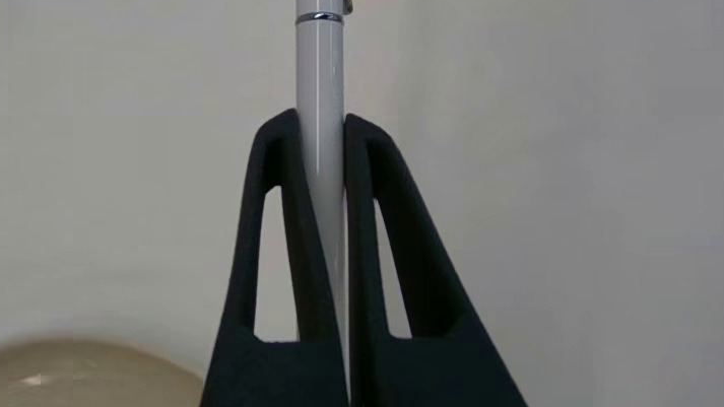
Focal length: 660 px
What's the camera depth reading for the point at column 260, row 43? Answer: 308 mm
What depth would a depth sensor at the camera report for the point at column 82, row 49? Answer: 305 mm
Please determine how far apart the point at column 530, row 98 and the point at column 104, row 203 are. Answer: 201 mm
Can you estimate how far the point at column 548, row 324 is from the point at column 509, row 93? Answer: 103 mm
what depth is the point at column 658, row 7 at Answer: 318 mm
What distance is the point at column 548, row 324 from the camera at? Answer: 288 mm
